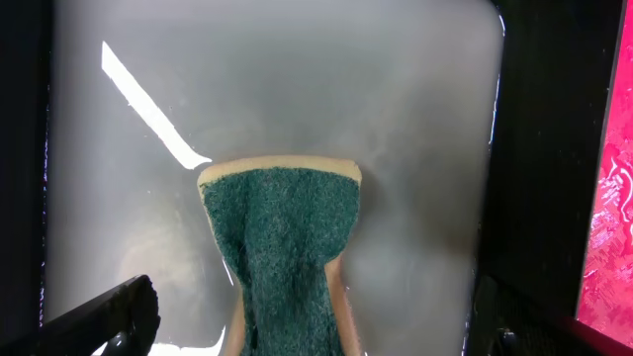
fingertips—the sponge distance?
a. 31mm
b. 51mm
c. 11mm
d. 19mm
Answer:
a
